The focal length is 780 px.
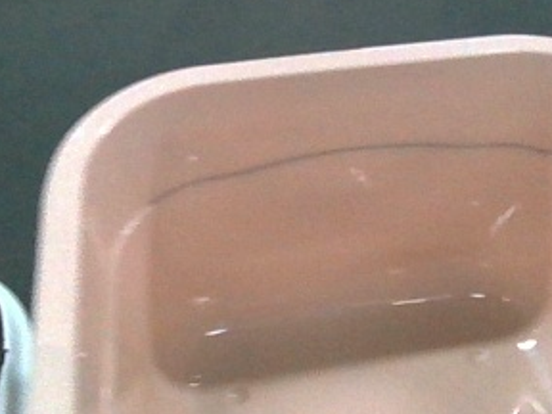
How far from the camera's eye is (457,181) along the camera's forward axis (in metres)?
0.331

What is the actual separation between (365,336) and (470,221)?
7.4 centimetres

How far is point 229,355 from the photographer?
35.9cm

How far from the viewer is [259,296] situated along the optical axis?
354 mm

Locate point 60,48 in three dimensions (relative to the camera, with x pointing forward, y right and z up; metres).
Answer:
(0.570, -0.163, 0.120)

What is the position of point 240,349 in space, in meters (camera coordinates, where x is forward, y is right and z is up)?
(0.361, -0.017, -0.065)

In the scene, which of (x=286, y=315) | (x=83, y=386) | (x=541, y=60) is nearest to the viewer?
(x=83, y=386)

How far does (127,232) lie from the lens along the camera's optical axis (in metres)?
0.295

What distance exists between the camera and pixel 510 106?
310 millimetres

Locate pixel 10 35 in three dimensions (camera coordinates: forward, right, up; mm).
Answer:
(583, -206, 133)

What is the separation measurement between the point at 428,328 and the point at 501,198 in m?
0.074

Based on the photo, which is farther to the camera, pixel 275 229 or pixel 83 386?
pixel 275 229

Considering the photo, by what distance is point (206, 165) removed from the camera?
1.001 ft

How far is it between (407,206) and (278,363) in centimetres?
9.5

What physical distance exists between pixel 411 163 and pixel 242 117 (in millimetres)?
76

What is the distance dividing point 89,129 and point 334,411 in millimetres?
174

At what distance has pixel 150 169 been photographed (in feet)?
0.967

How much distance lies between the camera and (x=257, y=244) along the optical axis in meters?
0.336

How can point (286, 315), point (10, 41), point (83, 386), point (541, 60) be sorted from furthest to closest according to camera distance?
point (10, 41) → point (286, 315) → point (541, 60) → point (83, 386)

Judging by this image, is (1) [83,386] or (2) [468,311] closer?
(1) [83,386]

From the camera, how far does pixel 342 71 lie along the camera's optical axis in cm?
29.0

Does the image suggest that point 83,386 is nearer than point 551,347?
Yes

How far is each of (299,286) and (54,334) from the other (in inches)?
6.38
